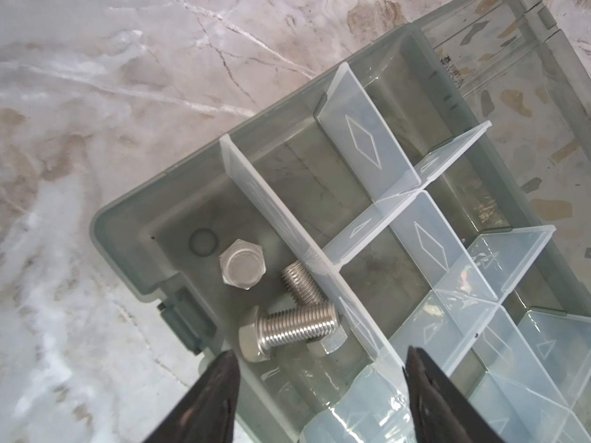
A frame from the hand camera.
Input: move needed by the fingertips to reach the organiser box at (125, 242), gripper frame
Answer in a sentence.
Output: The end effector reaches the organiser box at (125, 242) with its fingertips after moving 8.0 cm left, 2.7 cm up and 3.4 cm forward.
Input: From the wrist camera, does the lid at (573, 123) show up left or right of the gripper? Answer in a sentence.
Output: Measured against the claw, the lid at (573, 123) lies right.
Input: What vertical correction in the tool frame aligns the tool tip with the lid at (573, 123)? Answer in a sentence.
Output: In the tool frame, the up-or-down offset from the tool line to the lid at (573, 123) is 3.6 cm up.
Input: Gripper needs to go left or right to reach the pale divider at (365, 136)? Answer in a sentence.
Output: Horizontally, the pale divider at (365, 136) is offset from the gripper to the right.
Input: Would the gripper still be short of the pale divider at (365, 136) after advancing 6 cm in the direction it points?
Output: Yes
Input: how far in front of the tool tip is the lid at (573, 123), along the approach
Answer in a sentence.
Output: To be level with the lid at (573, 123), the gripper must still advance 21.9 cm.
